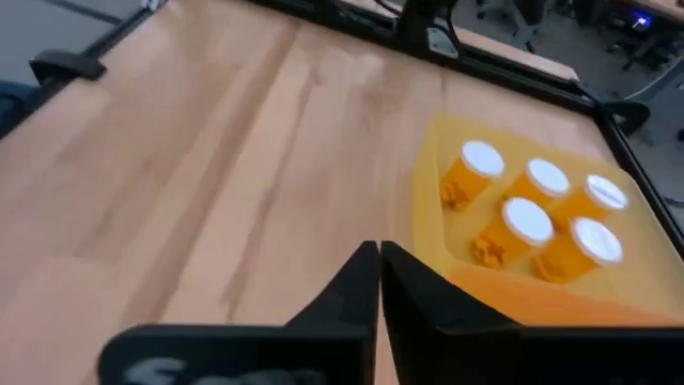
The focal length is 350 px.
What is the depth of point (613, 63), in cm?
325.2
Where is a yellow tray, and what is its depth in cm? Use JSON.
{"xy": [639, 285], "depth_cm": 35.3}
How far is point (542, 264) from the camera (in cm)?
35.0
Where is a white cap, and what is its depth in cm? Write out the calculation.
Pixel: (528, 222)
Opposite edges: (506, 203), (549, 238)
Span in pixels = √((549 − 506)² + (238 − 203)²) = 55 px
Actual span ≈ 4.6 cm
Depth = focal length × actual span / span in pixels = 350 × 4.6 / 55 = 29.3 cm
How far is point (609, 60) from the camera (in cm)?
328.9
